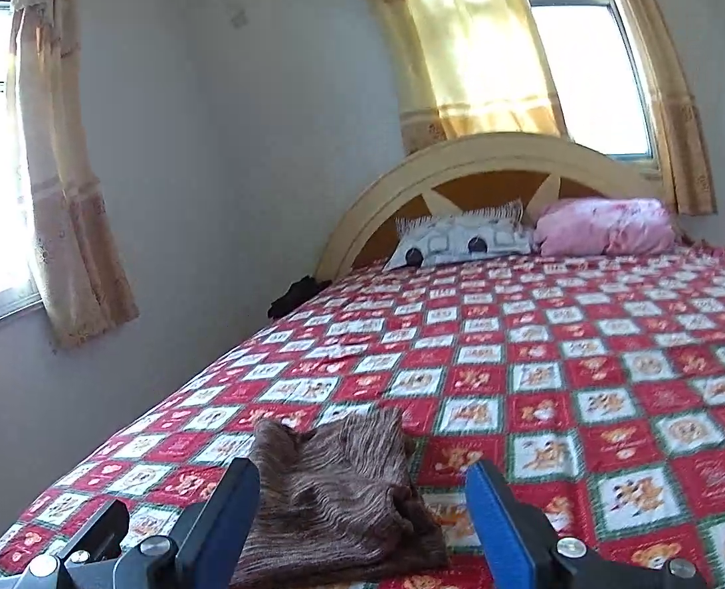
How far from the camera would you say the surface at (488, 272) is (cm)? Leave out the unit.
135

Determine the distance from the surface at (243, 60) to the surface at (80, 305). I need it in cm. Leave out the unit.
171

I want to know how far the surface at (243, 60) is from the camera. I need it in cm. Leave out the unit.
209

